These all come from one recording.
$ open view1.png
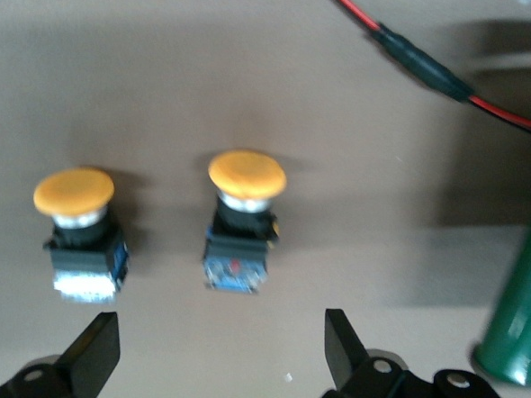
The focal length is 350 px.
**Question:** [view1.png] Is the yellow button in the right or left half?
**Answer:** left

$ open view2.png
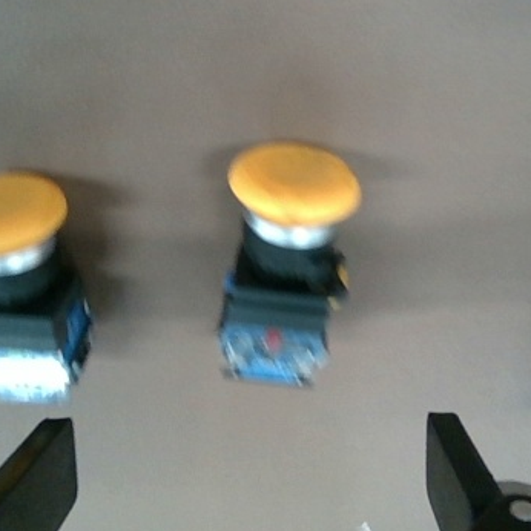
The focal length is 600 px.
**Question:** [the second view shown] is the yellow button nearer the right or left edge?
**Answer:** left

